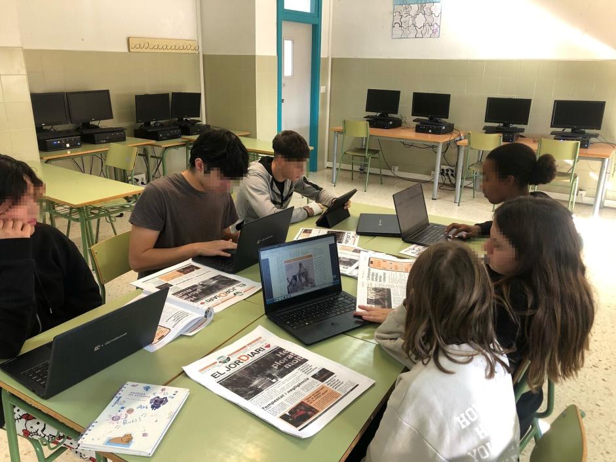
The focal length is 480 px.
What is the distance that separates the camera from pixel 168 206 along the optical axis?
199 centimetres

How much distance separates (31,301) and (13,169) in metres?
0.40

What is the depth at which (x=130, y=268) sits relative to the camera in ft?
6.72

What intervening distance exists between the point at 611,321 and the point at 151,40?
5.13 m

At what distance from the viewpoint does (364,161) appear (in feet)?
23.0

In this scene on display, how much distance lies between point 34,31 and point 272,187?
3.36 m

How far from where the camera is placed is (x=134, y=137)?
5395 millimetres

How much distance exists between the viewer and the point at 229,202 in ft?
7.43

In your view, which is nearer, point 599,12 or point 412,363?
point 412,363

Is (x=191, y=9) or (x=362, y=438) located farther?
(x=191, y=9)

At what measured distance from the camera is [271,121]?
616 centimetres

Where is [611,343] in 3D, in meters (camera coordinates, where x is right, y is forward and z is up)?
(1.79, 2.81, -0.66)

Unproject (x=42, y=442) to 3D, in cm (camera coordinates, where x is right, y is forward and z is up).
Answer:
(-77, 138, -61)

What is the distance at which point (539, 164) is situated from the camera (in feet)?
7.25

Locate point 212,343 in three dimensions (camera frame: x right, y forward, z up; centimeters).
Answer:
(-29, 143, -34)

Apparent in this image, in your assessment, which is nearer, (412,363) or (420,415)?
(420,415)

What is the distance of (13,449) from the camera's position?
4.48 ft

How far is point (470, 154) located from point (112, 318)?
5858 mm

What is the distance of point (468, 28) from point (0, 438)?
19.9 feet

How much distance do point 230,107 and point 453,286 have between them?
5.49 meters

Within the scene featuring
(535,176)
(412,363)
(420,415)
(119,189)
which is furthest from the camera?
(119,189)

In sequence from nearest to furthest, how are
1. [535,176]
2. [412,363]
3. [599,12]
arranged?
[412,363] < [535,176] < [599,12]

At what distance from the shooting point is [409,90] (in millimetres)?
6453
